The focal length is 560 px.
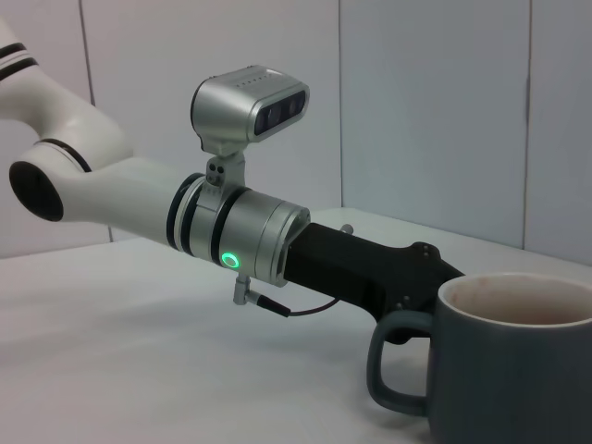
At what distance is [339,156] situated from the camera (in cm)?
96.2

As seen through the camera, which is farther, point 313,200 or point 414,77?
point 313,200

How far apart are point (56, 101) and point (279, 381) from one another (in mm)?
256

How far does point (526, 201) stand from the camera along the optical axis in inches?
25.86

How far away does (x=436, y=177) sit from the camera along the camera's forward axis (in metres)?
0.777

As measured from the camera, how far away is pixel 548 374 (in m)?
0.242

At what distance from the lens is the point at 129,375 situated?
1.319 ft

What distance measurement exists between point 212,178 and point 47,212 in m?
0.127

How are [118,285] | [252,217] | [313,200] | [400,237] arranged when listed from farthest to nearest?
[313,200]
[400,237]
[118,285]
[252,217]

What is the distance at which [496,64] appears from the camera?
663 millimetres

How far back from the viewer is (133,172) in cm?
38.9

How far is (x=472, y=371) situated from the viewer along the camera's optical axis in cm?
25.8

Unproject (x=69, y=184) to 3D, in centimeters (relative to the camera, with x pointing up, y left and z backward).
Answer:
(2.7, 16.0, -38.9)

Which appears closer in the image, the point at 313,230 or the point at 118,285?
the point at 313,230

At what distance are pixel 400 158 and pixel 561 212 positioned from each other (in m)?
0.272

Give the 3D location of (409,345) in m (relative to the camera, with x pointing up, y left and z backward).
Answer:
(-0.093, -0.082, -0.428)

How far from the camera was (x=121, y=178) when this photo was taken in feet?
1.270

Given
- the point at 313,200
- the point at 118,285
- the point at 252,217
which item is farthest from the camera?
the point at 313,200

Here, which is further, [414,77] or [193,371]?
[414,77]

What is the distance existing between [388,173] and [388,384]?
0.533 m

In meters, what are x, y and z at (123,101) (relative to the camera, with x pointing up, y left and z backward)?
(0.169, 0.248, -0.782)

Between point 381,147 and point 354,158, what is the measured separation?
74mm

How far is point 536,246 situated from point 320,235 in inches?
15.02
